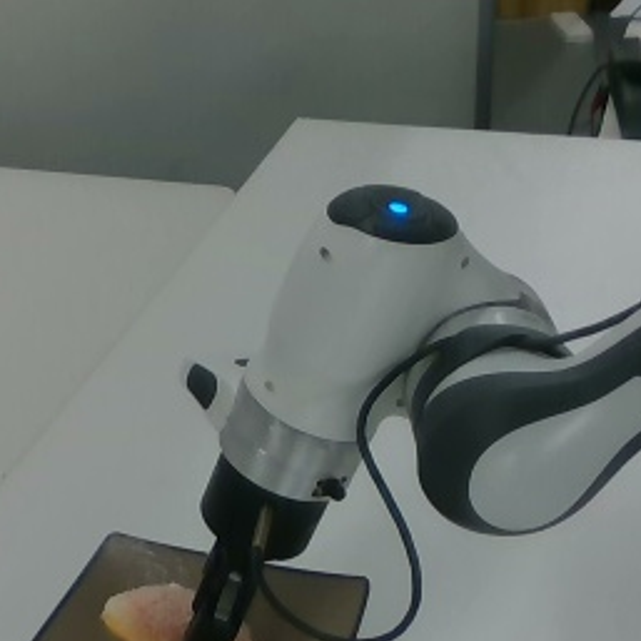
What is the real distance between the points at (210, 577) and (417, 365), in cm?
20.3
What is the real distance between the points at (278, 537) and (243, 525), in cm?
2.3
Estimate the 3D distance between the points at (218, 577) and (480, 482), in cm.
21.1
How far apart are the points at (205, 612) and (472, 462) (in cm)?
21.6
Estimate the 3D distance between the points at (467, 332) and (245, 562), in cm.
20.2
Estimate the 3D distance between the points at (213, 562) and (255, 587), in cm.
3.2
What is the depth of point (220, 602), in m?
0.942
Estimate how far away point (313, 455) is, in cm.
88.2
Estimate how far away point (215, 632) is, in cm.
94.5
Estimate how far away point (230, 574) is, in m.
0.950
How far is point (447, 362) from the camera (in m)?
0.836
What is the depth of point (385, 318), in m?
0.828
